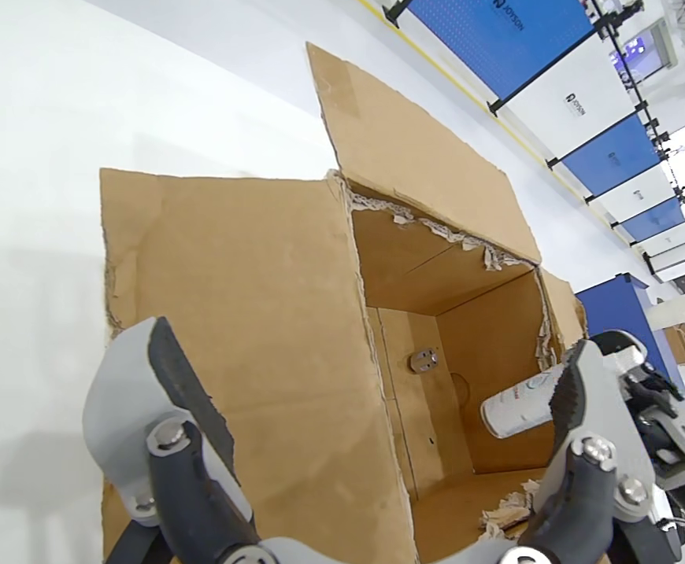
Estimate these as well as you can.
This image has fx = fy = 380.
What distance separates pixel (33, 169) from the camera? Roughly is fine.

29 centimeters

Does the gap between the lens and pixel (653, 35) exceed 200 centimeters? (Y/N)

Y

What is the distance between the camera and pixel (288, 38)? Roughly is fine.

195 centimeters

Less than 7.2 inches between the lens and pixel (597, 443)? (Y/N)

Y

